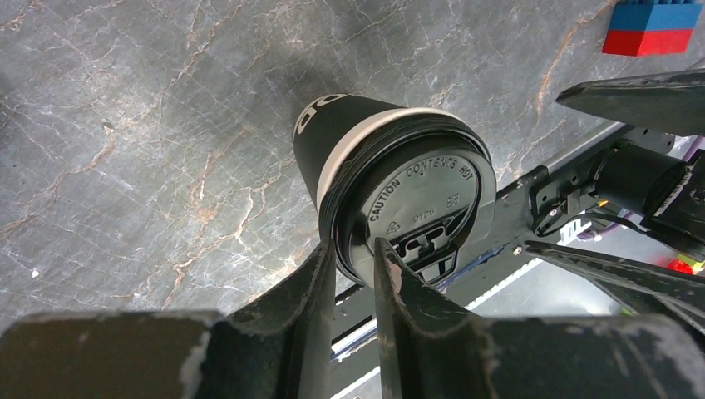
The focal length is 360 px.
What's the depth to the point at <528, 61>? around 11.7 in
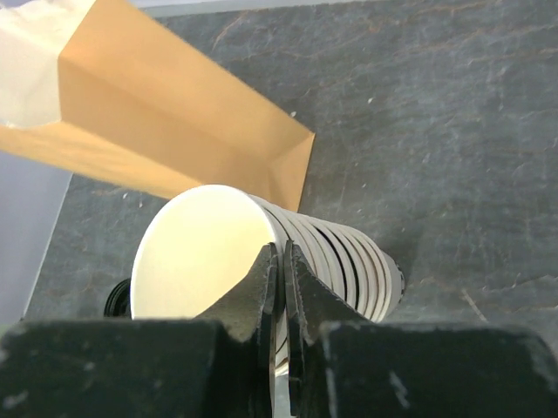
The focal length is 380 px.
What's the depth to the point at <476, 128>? around 13.7 in
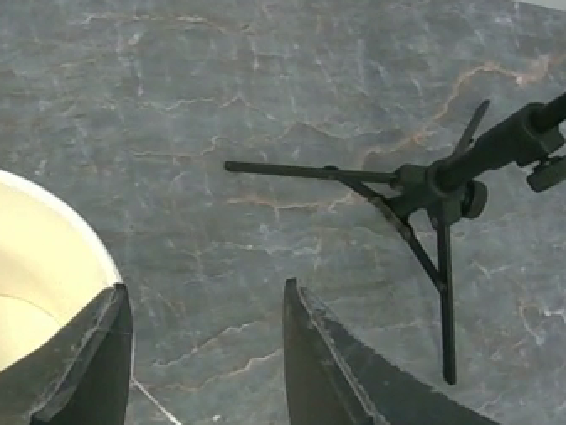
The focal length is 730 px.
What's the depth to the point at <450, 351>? around 17.2 in
